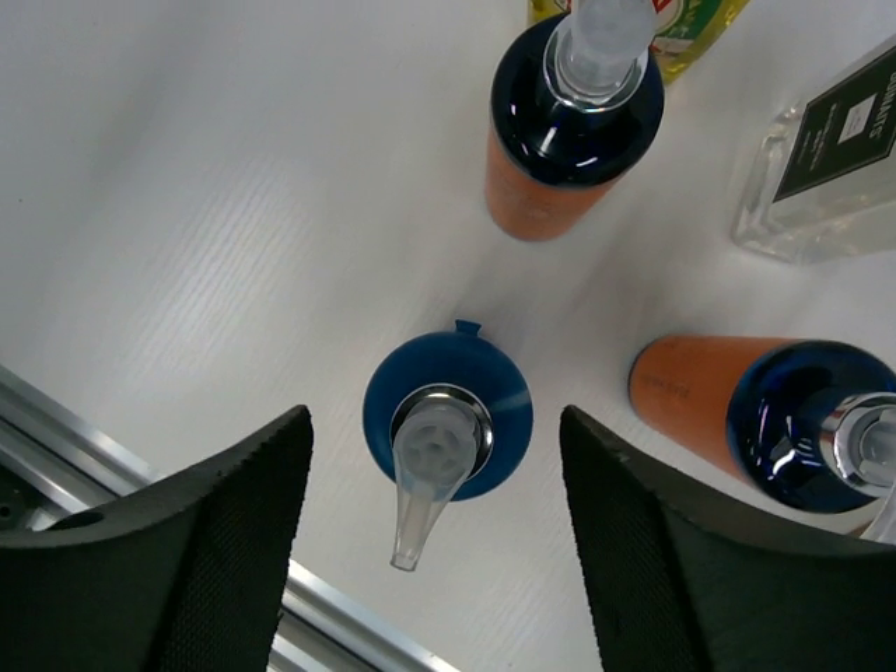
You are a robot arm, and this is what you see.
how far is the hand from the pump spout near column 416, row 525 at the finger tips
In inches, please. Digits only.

1.2

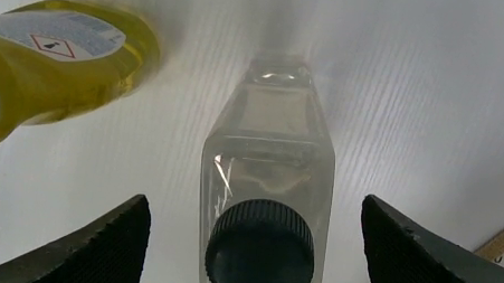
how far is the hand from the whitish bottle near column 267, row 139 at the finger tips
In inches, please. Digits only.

0.8

